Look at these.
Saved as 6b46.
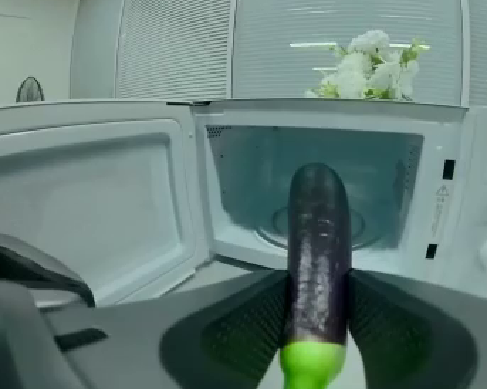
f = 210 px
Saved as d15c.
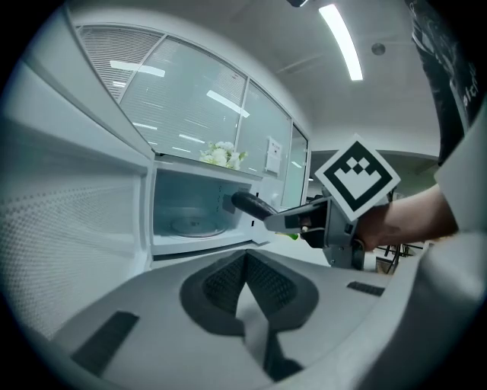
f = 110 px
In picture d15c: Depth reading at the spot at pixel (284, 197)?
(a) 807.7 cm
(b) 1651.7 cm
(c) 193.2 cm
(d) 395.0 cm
(c)
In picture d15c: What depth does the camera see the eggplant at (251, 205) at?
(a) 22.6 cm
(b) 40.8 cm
(a)
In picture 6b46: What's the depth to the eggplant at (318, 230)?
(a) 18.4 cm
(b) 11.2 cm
(b)
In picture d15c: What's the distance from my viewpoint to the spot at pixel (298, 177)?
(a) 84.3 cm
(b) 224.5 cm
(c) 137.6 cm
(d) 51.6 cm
(b)
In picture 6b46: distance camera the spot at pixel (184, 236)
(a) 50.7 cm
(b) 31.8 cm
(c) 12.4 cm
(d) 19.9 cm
(b)
